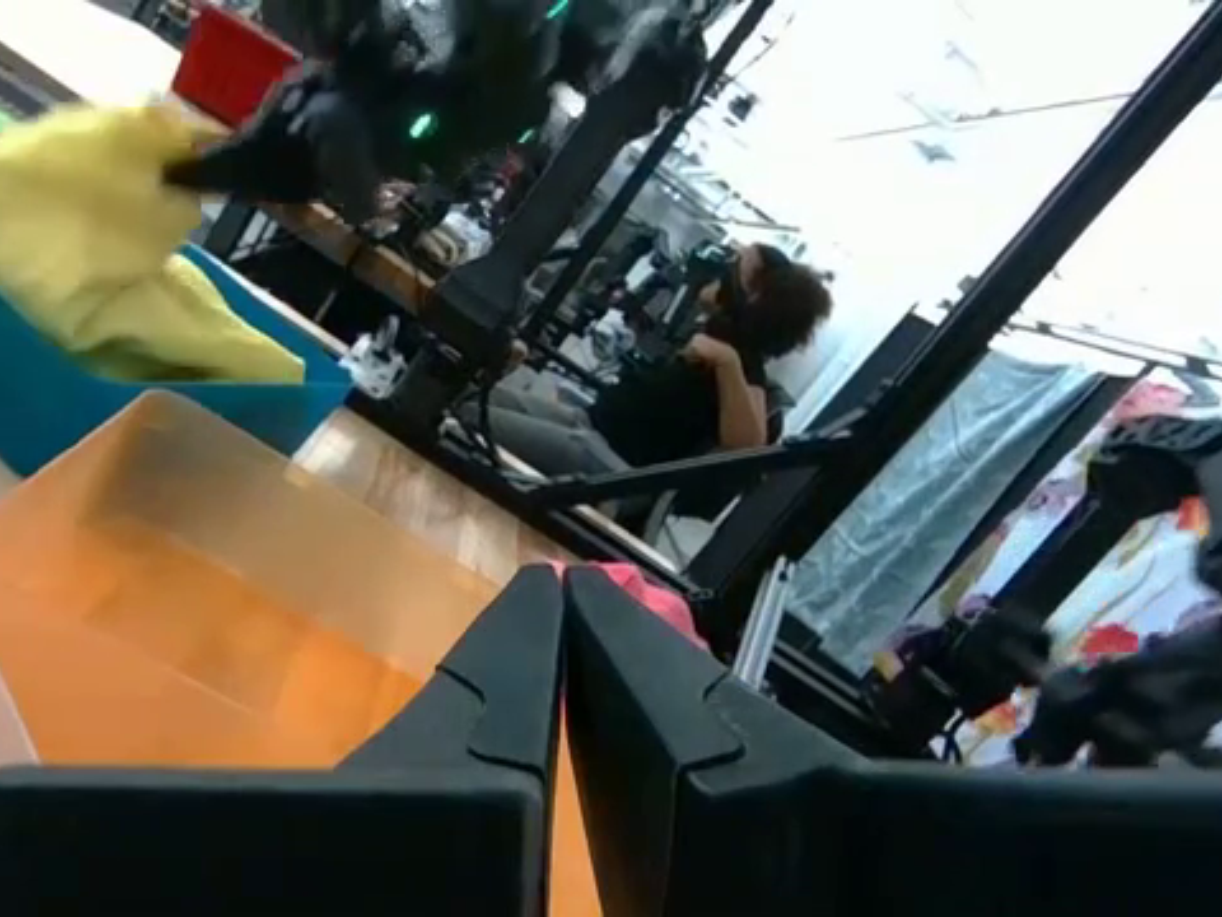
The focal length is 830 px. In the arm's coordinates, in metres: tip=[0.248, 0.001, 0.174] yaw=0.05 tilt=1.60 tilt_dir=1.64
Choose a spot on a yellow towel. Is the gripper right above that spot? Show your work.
Yellow towel: pixel (64, 220)
Spot straight below the gripper: below the picture
Error right in the picture ≈ -0.216 m
Error up in the picture ≈ 0.341 m
Picture right, in the arm's axes = (cos(yaw), sin(yaw)) = (cos(0.05), sin(0.05)) = (0.999, 0.050)
Picture up, in the arm's axes = (-sin(yaw), cos(yaw)) = (-0.050, 0.999)
Move = error right × picture right + error up × picture up = -0.216 × (0.999, 0.050) + 0.341 × (-0.050, 0.999) = (-0.233, 0.330) m
Goal = tip + move = (0.248, 0.001) + (-0.233, 0.330) = (0.015, 0.331) m
Distance to move = √((-0.233)² + 0.330²) = 0.404 m
Lined up (within 0.02 m)? 0.404 ≥ 0.02, so no
